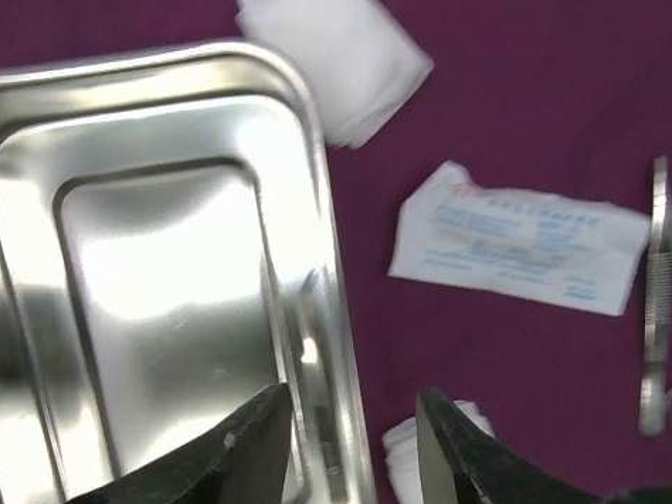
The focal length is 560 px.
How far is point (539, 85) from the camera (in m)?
0.249
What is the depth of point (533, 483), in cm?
8.1
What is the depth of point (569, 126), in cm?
25.3
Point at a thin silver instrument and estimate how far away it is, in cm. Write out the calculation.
Pixel: (658, 303)
Edge pixels: (652, 434), (665, 158)
Apparent size = √((665 − 652)² + (434 − 158)²) = 276 px
Real size ≈ 13.5 cm
Depth = focal length × real size ÷ apparent size = 560 × 13.5 ÷ 276 = 27.4 cm
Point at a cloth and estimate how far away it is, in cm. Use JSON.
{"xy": [362, 65], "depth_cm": 23.2}
